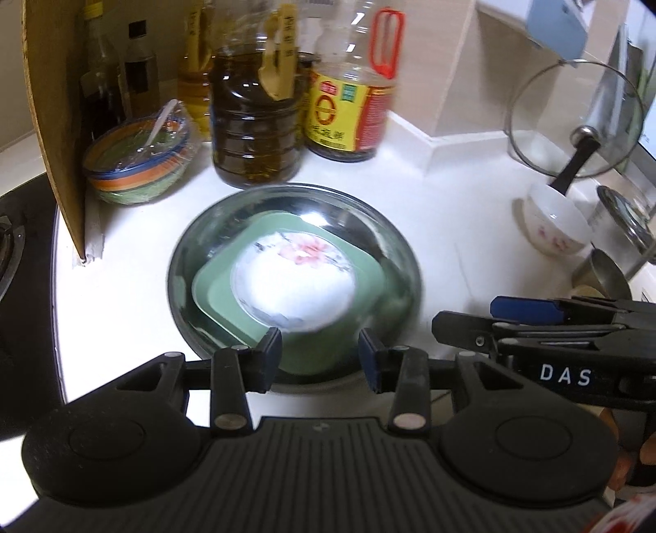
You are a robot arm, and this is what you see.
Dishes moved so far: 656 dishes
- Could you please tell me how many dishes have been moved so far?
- 656 dishes
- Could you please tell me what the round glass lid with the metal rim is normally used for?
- Covering a pot or pan
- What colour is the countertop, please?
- White
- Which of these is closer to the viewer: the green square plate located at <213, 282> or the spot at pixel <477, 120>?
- The green square plate located at <213, 282>.
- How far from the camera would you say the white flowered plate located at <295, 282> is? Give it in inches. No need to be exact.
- 11 inches.
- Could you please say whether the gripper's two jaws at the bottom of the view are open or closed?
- The gripper's jaws are open, with a gap between them.
